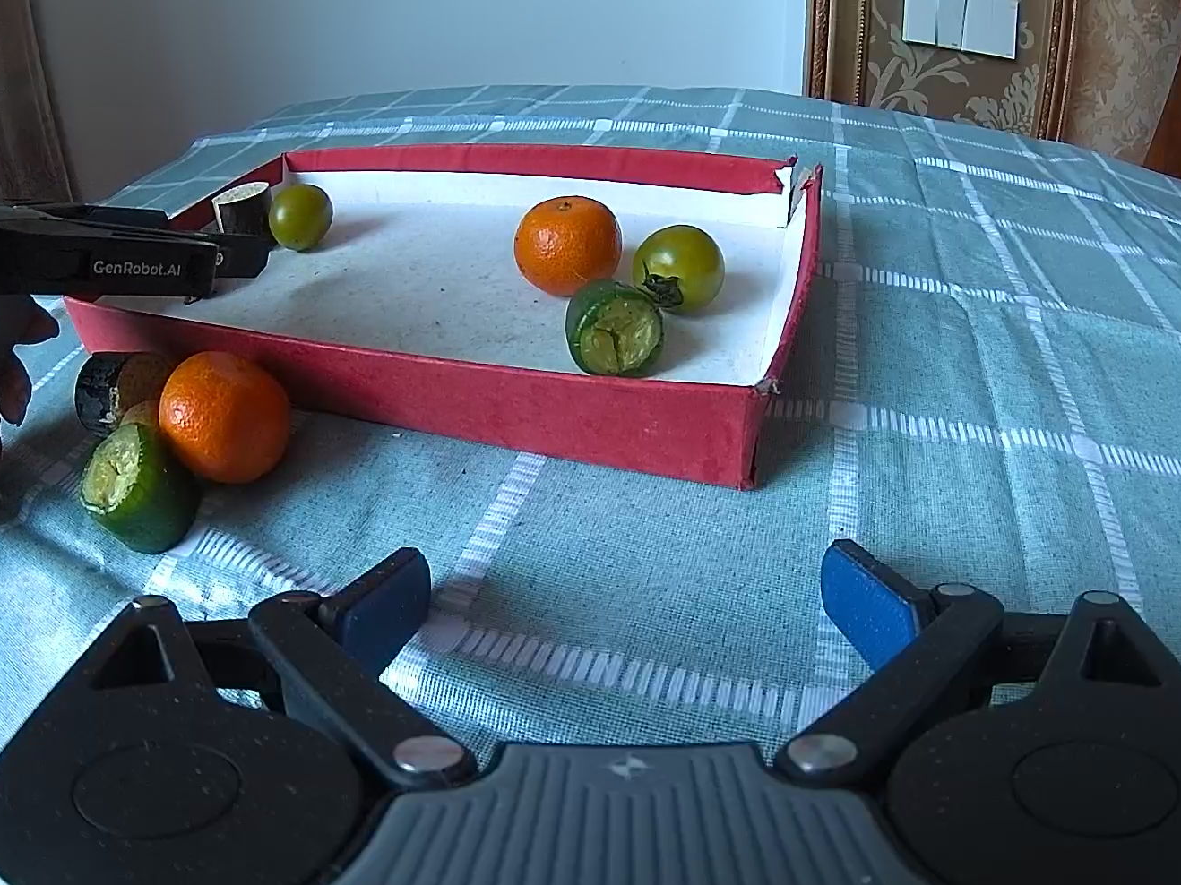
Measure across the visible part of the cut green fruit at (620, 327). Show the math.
True size ≈ 3.1 cm
Endpoints: (565, 327), (662, 327)
Size in pixels = 662 − 565 = 97 px
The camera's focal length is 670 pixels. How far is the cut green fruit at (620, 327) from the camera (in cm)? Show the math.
Depth = focal length × true size / size in pixels = 670 × 3.1 / 97 = 21.4 cm
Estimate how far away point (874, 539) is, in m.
0.163
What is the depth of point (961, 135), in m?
0.498
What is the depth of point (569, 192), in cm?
33.0
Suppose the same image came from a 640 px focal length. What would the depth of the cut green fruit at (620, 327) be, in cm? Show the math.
Depth = focal length × true size / size in pixels = 640 × 3.1 / 97 = 20.5 cm
